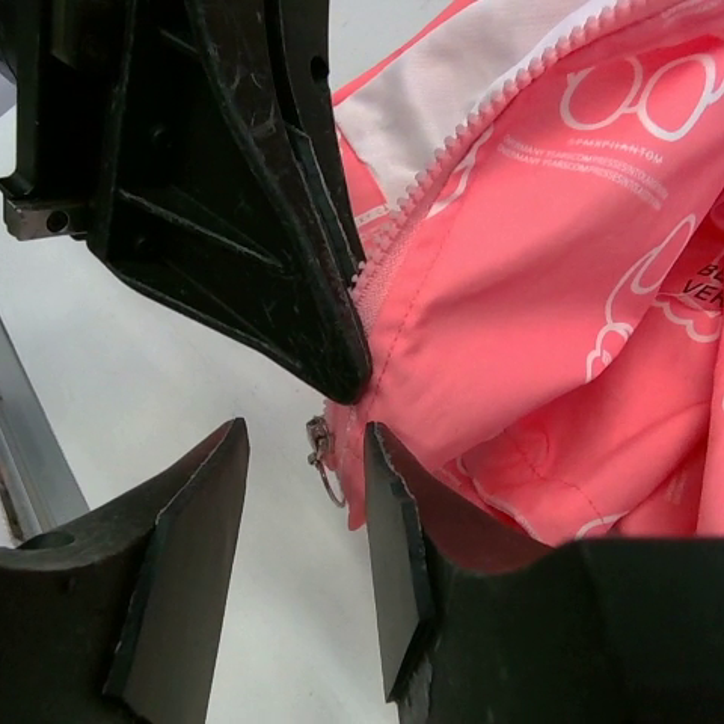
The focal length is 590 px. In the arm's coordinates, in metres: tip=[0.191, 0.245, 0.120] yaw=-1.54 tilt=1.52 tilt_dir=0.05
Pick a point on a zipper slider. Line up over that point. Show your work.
Zipper slider: at (320, 438)
Where the gripper would land: (341, 481)
Error right in the image ≈ -0.006 m
Error up in the image ≈ 0.014 m
Image right, in the arm's axes = (cos(yaw), sin(yaw)) = (cos(-1.54), sin(-1.54)) = (0.031, -1.000)
Image up, in the arm's axes = (-sin(yaw), cos(yaw)) = (1.000, 0.031)
Move = error right × image right + error up × image up = -0.006 × (0.031, -1.000) + 0.014 × (1.000, 0.031) = (0.014, 0.006) m
New position = tip + move = (0.191, 0.245) + (0.014, 0.006) = (0.205, 0.251) m
Length of the move = √(0.014² + 0.006²) = 0.015 m
Lined up to begin with (within 0.02 m)? 0.015 < 0.02, so yes
